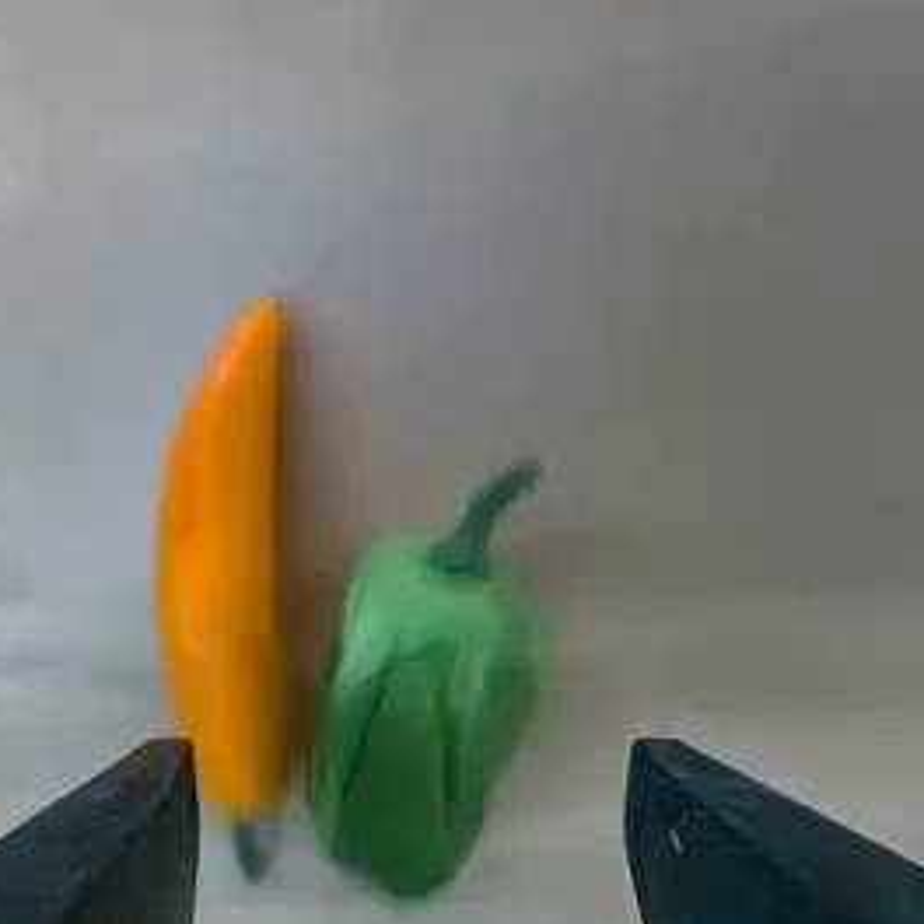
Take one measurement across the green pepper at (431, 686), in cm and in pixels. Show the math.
Physical size ~ 4.6 cm
Opposite edges: (387, 891), (474, 491)
Apparent size = sqrt((474 - 387)**2 + (891 - 491)**2) = 409 px
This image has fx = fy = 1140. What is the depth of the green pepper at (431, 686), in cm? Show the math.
Distance = focal length * physical size / apparent size = 1140 * 4.6 / 409 = 12.8 cm
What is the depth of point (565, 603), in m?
0.13
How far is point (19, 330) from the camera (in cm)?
13.4
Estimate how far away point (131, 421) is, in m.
0.13
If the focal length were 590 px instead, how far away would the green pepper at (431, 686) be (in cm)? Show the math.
Distance = focal length * physical size / apparent size = 590 * 4.6 / 409 = 6.6 cm
